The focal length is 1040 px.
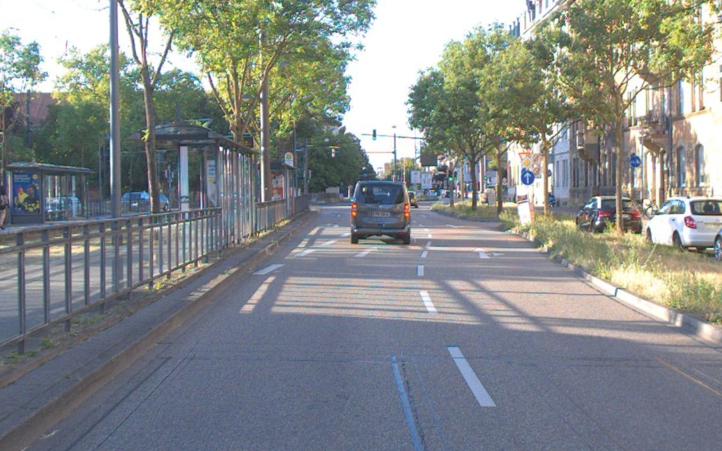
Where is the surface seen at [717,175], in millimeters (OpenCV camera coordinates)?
(16556, -2238, 47877)

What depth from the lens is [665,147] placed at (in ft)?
179

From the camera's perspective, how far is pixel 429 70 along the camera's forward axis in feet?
225

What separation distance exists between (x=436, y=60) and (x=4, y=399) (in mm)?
64084

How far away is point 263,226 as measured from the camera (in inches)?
1297

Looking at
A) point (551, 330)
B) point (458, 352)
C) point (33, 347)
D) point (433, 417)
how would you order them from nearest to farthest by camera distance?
1. point (433, 417)
2. point (33, 347)
3. point (458, 352)
4. point (551, 330)

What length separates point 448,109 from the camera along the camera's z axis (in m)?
55.4

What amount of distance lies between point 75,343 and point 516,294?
27.6ft

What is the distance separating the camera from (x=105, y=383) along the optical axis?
8246 mm

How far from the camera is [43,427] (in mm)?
6598

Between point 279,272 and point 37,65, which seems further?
point 37,65

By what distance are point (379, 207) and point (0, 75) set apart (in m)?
20.5

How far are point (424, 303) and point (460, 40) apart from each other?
56.4 m

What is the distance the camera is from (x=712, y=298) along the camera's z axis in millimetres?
13658

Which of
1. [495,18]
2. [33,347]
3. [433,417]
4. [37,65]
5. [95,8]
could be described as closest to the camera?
[433,417]

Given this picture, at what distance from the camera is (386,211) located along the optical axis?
3086cm

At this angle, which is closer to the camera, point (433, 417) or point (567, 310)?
point (433, 417)

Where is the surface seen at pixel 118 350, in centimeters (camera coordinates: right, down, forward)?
(-206, 101, 885)

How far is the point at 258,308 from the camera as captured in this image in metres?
13.7

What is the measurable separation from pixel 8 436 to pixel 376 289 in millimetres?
10601

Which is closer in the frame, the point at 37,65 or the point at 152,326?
the point at 152,326

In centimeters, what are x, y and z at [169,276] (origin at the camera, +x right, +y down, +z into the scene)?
(-285, 72, 1550)

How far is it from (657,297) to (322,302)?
15.2 feet
